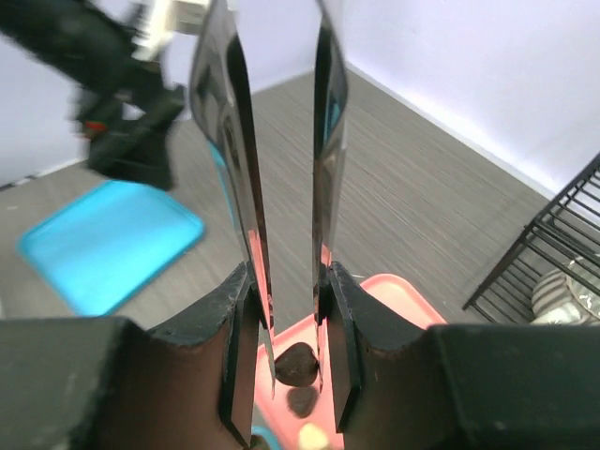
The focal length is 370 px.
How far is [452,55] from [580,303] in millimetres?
444

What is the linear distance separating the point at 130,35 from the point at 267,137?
0.375 m

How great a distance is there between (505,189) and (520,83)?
15.7 centimetres

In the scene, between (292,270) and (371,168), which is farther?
(371,168)

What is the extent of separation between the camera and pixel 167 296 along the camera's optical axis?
0.445 meters

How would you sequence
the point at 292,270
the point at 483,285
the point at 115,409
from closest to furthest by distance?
the point at 115,409
the point at 483,285
the point at 292,270

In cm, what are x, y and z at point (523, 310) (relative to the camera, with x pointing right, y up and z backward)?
(26.4, -10.3, -43.3)

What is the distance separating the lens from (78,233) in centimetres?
50.1

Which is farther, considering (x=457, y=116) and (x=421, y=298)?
(x=457, y=116)

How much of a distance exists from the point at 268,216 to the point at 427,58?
412 millimetres

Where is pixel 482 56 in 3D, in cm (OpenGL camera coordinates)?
(28.1, 26.1, -56.6)

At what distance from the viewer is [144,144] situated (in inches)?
11.39

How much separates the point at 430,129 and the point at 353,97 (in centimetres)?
16.2

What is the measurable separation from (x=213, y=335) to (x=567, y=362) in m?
0.053

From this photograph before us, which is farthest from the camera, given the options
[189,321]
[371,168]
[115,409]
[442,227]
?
[371,168]

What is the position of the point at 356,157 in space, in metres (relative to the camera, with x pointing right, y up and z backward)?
(0.090, 0.109, -0.603)

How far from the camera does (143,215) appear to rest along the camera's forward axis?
0.522m

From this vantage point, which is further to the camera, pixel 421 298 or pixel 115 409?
pixel 421 298

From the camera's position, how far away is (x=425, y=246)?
0.495 metres

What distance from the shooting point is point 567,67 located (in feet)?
1.578

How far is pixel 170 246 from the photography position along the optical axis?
0.490m

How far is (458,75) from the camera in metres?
0.614

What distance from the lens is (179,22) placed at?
0.250m
